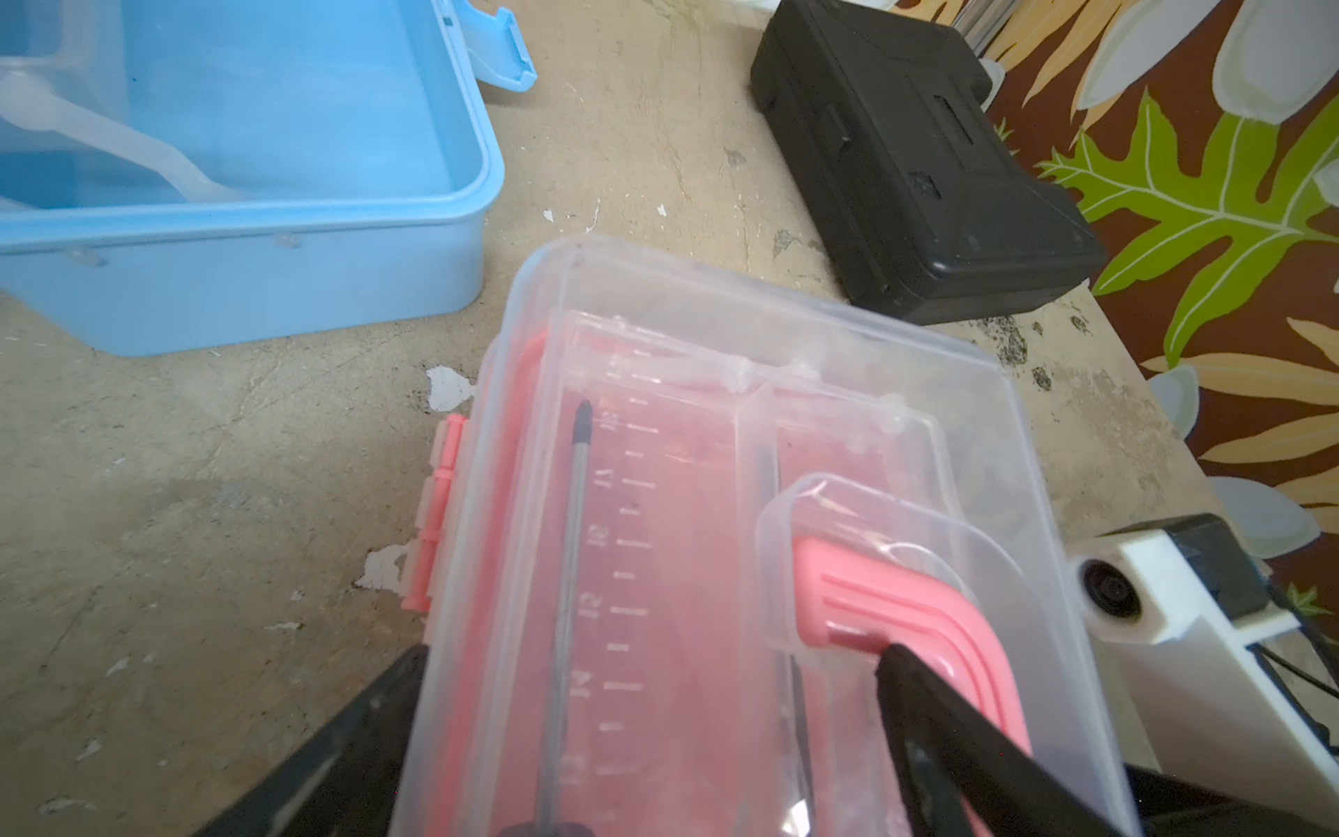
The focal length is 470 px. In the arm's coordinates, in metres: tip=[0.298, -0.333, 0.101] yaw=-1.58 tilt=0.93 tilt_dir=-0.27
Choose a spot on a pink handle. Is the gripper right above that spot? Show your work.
Pink handle: at (905, 602)
Going straight down, the gripper lands at: (578, 658)
Offset right in the picture ~ 0.054 m
Offset up in the picture ~ 0.014 m
Picture right, in the arm's axes = (cos(yaw), sin(yaw)) = (cos(-1.58), sin(-1.58)) = (-0.009, -1.000)
Picture up, in the arm's axes = (-sin(yaw), cos(yaw)) = (1.000, -0.009)
Move = offset right * picture right + offset up * picture up = 0.054 * (-0.009, -1.000) + 0.014 * (1.000, -0.009) = (0.014, -0.054) m
Goal = tip + move = (0.298, -0.333) + (0.014, -0.054) = (0.312, -0.387) m
Distance to move = sqrt(0.014**2 + (-0.054)**2) = 0.056 m
Lined up (within 0.02 m)? 0.056 >= 0.02, so no
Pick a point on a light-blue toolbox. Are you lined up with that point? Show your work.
Light-blue toolbox: at (290, 145)
Going straight down, the gripper lands at: (578, 658)
Offset right in the picture ~ -0.155 m
Offset up in the picture ~ 0.210 m
Picture right, in the arm's axes = (cos(yaw), sin(yaw)) = (cos(-1.58), sin(-1.58)) = (-0.009, -1.000)
Picture up, in the arm's axes = (-sin(yaw), cos(yaw)) = (1.000, -0.009)
Move = offset right * picture right + offset up * picture up = -0.155 * (-0.009, -1.000) + 0.210 * (1.000, -0.009) = (0.211, 0.153) m
Goal = tip + move = (0.298, -0.333) + (0.211, 0.153) = (0.509, -0.180) m
Distance to move = sqrt(0.211**2 + 0.153**2) = 0.261 m
Lined up (within 0.02 m)? 0.261 >= 0.02, so no
